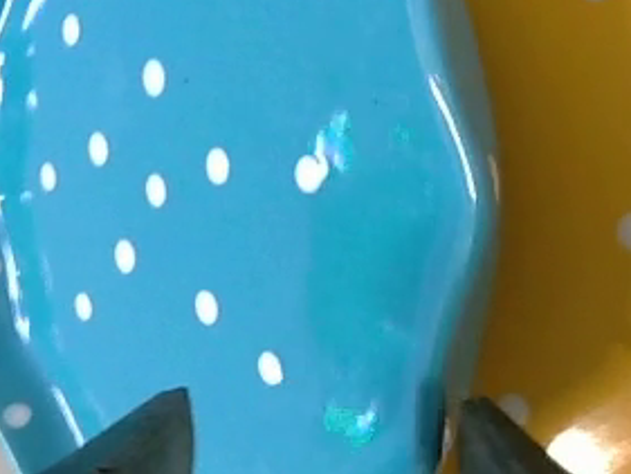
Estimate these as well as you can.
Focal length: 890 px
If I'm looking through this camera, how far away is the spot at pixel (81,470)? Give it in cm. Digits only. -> 10.4
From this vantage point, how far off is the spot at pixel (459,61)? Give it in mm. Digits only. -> 141
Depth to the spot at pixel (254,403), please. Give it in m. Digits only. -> 0.188
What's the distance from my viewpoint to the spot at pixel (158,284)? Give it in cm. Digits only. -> 20.6
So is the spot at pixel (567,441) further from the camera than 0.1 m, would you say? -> Yes
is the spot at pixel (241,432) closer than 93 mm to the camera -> No
